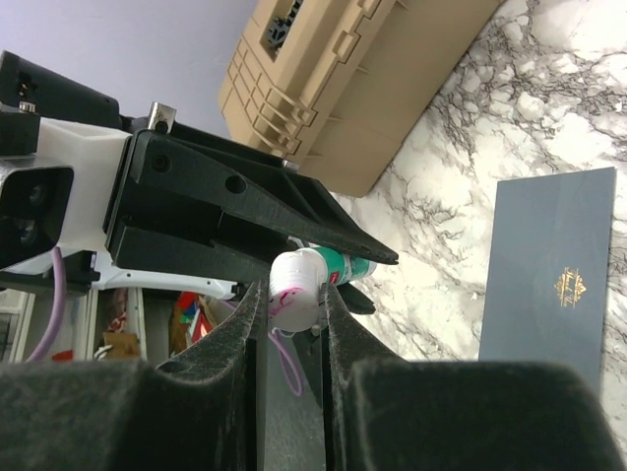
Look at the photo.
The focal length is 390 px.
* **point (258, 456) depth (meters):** 0.079
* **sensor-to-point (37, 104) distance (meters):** 0.197
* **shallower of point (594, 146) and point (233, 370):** point (233, 370)
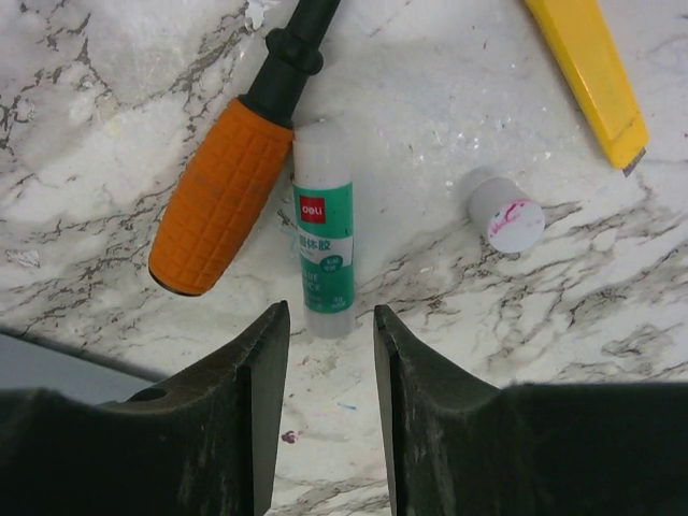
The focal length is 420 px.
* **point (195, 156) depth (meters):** 0.126
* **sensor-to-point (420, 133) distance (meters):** 0.143
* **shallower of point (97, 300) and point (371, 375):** point (97, 300)
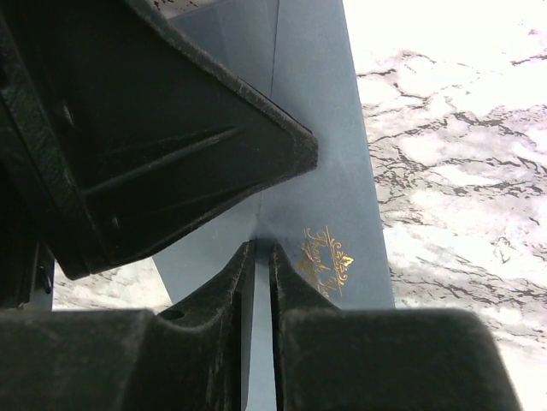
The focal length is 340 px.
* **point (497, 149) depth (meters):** 0.119
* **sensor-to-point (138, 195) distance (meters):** 0.090
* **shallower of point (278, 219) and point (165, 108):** point (165, 108)
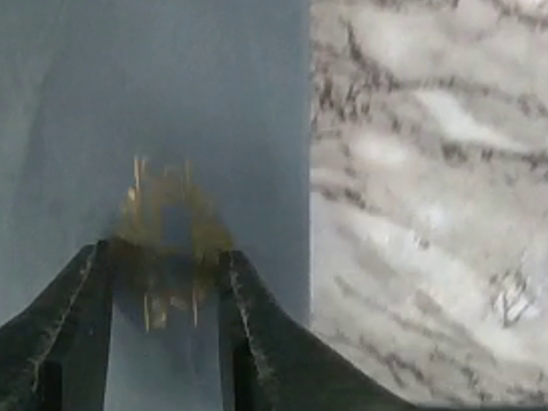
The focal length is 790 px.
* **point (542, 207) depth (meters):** 0.147
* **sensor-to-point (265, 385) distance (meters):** 0.086
